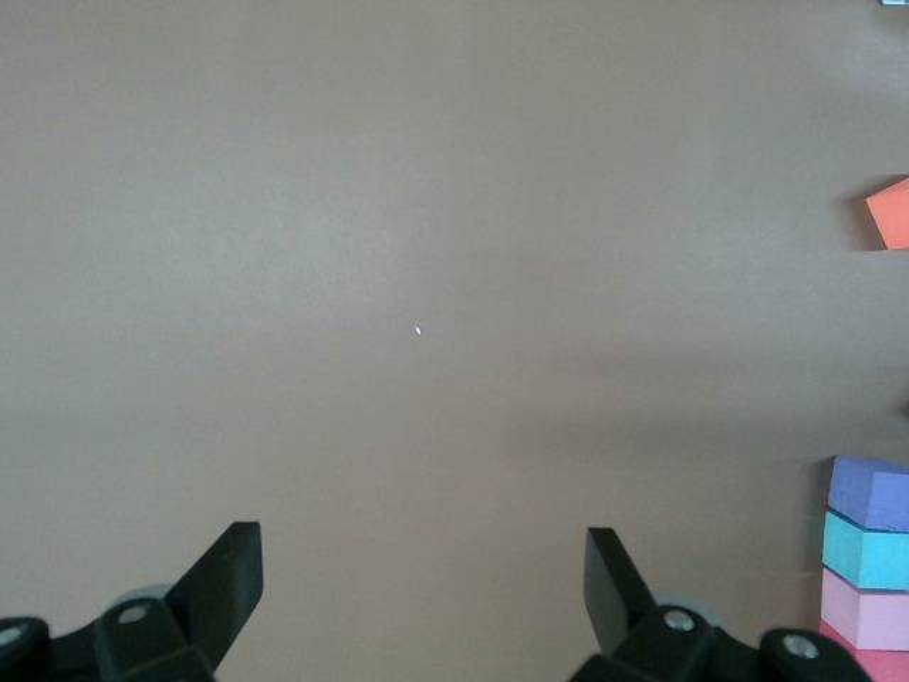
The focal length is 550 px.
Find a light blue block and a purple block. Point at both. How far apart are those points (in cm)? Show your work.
Light blue block: at (869, 557), depth ≈ 56.5 cm
Purple block: at (869, 489), depth ≈ 56.7 cm
Difference across the image ≈ 7.0 cm
Depth difference = 56.7 − 56.5 = 0.2 cm
Straight-line distance = √(difference across the image² + depth difference²) = √(7.0² + 0.2²) = 7.0 cm
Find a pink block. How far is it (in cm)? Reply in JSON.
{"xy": [869, 617], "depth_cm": 57.0}
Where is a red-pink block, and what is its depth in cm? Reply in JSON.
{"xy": [888, 205], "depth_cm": 55.8}
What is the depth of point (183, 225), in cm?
60.4
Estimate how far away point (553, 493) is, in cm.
62.9
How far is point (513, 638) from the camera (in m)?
0.647
